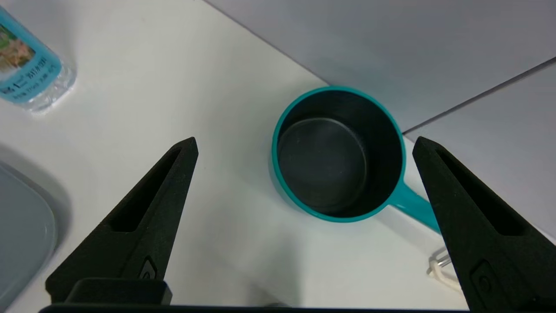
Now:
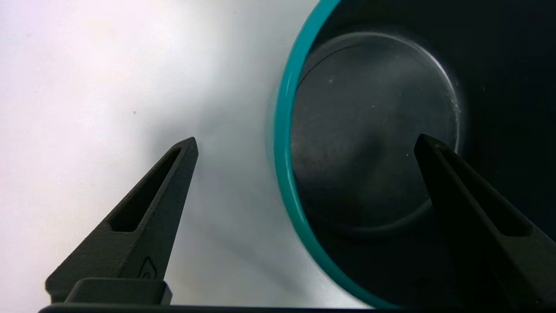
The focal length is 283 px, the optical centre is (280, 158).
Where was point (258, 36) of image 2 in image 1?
[265, 125]
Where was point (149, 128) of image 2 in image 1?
[214, 171]
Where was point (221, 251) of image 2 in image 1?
[251, 232]
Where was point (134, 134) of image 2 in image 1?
[207, 174]
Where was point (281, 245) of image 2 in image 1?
[282, 228]
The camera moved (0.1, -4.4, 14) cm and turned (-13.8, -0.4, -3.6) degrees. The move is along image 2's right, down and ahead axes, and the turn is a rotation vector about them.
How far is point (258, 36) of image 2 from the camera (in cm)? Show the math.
Match in image 1: (265, 125)
Lens distortion: small
With the camera's turn undone = (265, 125) rotated by (13.8, 0.4, 3.6) degrees = (271, 52)
Parallax in y = 52 - 36 = 16 px
Pixels from centre = 52 - 158 = -106 px
Depth = (focal length * move down - pixels from centre * move ahead) / parallax = (283 * (-4.4) - (-106) * 14) / 16 = (-1245.2 - (-1484)) / 16 = 238.8 / 16 = 14.9 cm
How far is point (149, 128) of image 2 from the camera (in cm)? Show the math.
Match in image 1: (214, 171)
Lens distortion: small
With the camera's turn undone = (214, 171) rotated by (13.8, 0.4, 3.6) degrees = (216, 98)
Parallax in x = 216 - 149 = 67 px
Pixels from centre = 216 - 280 = -64 px
Depth = (focal length * move right - pixels from centre * move ahead) / parallax = (283 * 0.1 - (-64) * 14) / 67 = (28.3 - (-896)) / 67 = 924.3 / 67 = 13.8 cm
